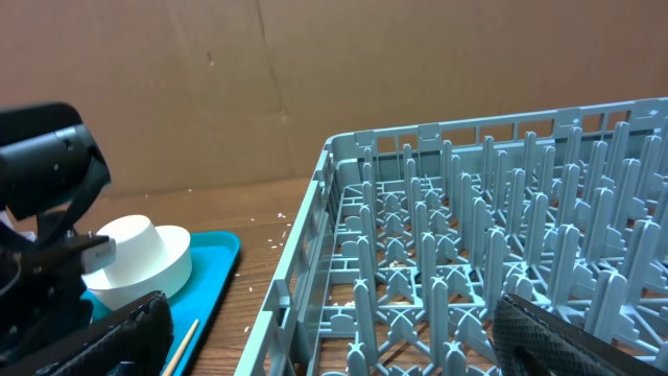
The spot at 478,104 sits 56.8 cm from the camera.
The spot at 317,209 has a depth from the camera of 37.1 cm.
The depth of the spot at 491,239 is 26.2 cm.
In camera coordinates, the spot at 467,134 has a depth of 53.7 cm.
For the spot at 353,86 versus the spot at 511,188, the deeper object is the spot at 353,86.
